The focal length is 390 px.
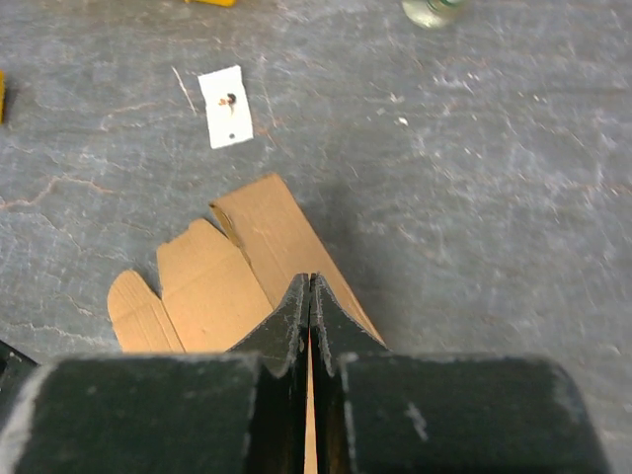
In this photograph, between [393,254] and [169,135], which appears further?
[169,135]

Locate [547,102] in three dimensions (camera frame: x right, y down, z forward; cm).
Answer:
(20.6, -12.0, 33.8)

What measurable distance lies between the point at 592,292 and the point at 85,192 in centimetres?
48.2

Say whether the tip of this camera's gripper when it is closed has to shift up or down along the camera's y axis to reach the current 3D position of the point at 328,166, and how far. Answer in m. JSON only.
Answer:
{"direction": "up", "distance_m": 0.085}

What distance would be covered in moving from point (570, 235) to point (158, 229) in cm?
37.0

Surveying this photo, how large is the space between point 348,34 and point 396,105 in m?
0.10

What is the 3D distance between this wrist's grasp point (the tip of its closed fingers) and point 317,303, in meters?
0.04

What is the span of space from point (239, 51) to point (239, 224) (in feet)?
0.79

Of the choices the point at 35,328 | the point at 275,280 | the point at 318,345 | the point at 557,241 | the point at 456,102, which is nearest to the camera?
the point at 318,345

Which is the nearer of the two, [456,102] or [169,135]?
[456,102]

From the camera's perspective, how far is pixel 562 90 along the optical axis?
1.107 feet

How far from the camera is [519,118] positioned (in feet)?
1.11

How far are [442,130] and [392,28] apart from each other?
0.397 feet

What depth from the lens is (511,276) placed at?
31.5 centimetres

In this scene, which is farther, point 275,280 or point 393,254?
point 393,254

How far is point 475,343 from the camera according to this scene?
1.015 feet

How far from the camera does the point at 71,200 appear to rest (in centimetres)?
40.6

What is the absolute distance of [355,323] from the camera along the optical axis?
9.7cm

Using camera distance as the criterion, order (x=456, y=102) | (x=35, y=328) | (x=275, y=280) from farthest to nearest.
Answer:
(x=35, y=328), (x=456, y=102), (x=275, y=280)

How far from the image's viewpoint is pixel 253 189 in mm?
264

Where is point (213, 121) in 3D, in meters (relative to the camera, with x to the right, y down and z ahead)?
(-0.103, -0.118, 0.393)

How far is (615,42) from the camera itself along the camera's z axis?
33.7 centimetres

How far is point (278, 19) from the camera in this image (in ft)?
1.33

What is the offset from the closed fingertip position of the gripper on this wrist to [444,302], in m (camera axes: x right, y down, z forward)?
(0.111, 0.036, 0.170)

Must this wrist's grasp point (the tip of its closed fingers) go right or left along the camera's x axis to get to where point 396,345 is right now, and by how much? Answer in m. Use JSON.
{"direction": "right", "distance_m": 0.070}

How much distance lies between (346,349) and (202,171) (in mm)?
338

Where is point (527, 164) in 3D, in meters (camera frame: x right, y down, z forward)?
(0.184, -0.063, 0.330)
